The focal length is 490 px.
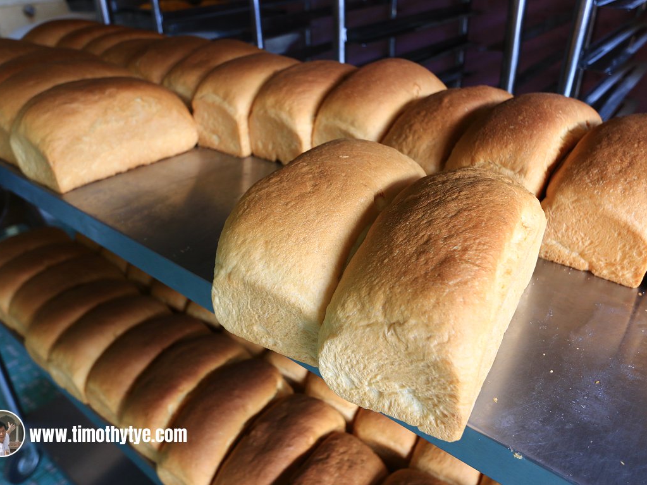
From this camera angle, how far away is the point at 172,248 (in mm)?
891

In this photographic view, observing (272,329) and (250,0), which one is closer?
(272,329)

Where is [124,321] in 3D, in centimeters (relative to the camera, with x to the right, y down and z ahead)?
(-57, 23, 138)

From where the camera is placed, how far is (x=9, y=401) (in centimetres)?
190

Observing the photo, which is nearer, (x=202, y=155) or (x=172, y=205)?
(x=172, y=205)

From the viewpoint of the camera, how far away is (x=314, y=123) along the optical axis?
44.1 inches

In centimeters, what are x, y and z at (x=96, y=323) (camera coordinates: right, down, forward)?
(-65, 23, 137)

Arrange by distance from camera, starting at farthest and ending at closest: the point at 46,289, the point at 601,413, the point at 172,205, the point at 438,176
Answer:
the point at 46,289 > the point at 172,205 > the point at 438,176 > the point at 601,413

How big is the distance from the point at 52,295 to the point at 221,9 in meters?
1.68

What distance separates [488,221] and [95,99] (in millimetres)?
994

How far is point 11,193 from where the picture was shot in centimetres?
249

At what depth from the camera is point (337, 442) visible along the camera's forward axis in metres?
1.03

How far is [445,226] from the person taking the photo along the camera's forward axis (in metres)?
0.58

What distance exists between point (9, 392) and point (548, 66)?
2511 millimetres

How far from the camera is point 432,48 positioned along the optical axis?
234 centimetres

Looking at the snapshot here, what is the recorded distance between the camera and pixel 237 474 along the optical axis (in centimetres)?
99

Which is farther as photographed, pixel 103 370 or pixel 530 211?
pixel 103 370

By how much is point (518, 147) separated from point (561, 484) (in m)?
0.52

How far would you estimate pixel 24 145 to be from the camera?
1.14 meters

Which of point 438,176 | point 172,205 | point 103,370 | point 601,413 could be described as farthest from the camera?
point 103,370

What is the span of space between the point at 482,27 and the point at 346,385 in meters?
2.75

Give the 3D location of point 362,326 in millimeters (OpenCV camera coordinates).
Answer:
(45, 96, 558)

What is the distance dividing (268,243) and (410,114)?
492 mm
